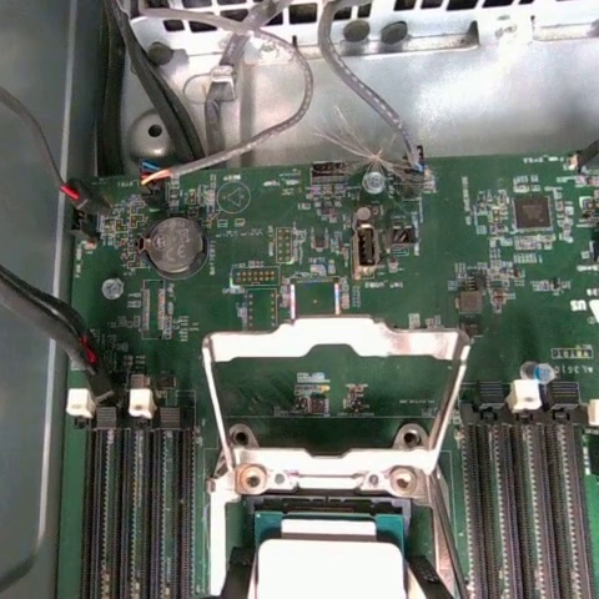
**Question:** the chip located at (532,209) how wide
Measure in cm.
**Answer:** 1.1

